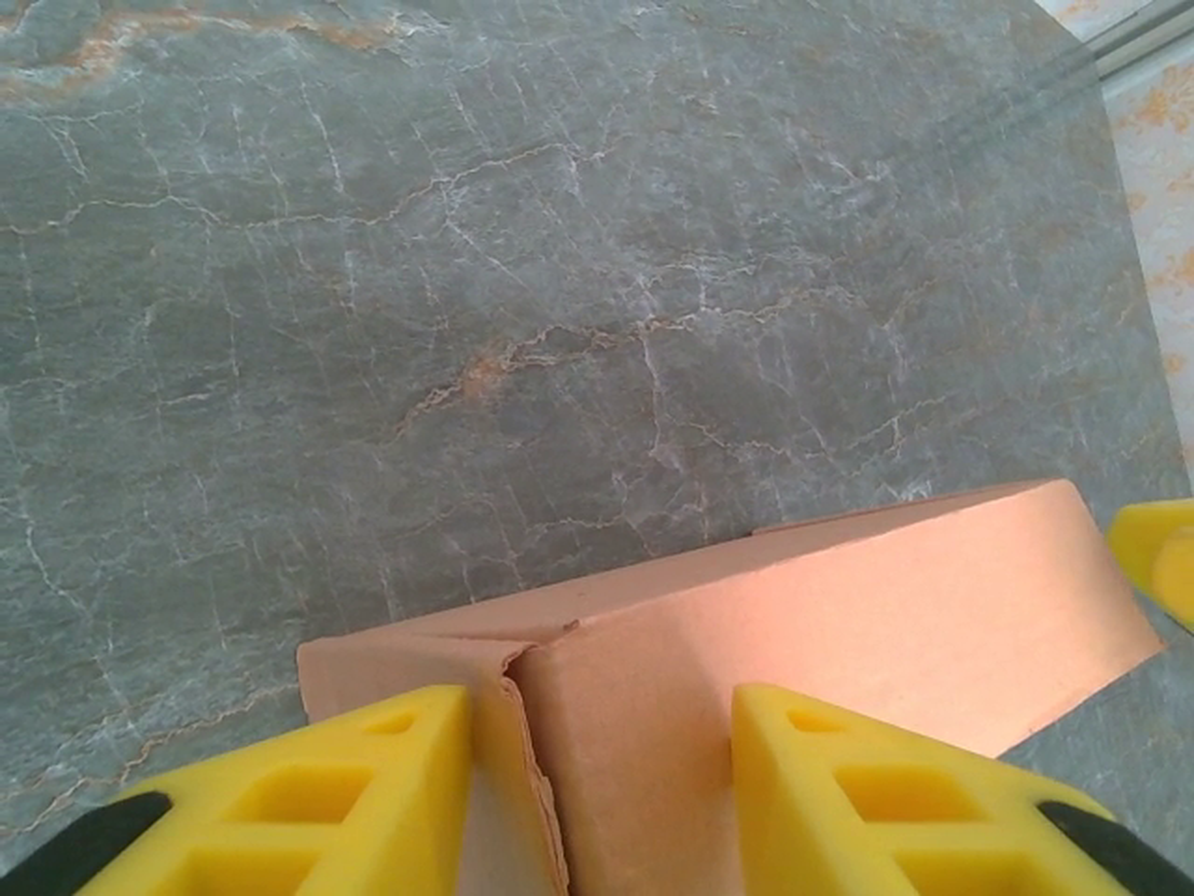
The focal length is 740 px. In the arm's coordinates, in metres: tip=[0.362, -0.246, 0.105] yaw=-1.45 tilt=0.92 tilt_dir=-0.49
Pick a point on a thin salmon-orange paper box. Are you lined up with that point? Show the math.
Thin salmon-orange paper box: at (963, 616)
Where the gripper would land if lowered vertically: (597, 721)
Error right in the image: about 0.071 m
Error up in the image: about 0.014 m
Image right, in the arm's axes = (cos(yaw), sin(yaw)) = (cos(-1.45), sin(-1.45)) = (0.121, -0.993)
Image up, in the arm's axes = (-sin(yaw), cos(yaw)) = (0.993, 0.121)
Move = error right * image right + error up * image up = 0.071 * (0.121, -0.993) + 0.014 * (0.993, 0.121) = (0.022, -0.069) m
Goal = tip + move = (0.362, -0.246) + (0.022, -0.069) = (0.384, -0.315) m
Distance to move = sqrt(0.022^2 + (-0.069)^2) = 0.072 m
Lined up (within 0.02 m)? 0.072 >= 0.02, so no
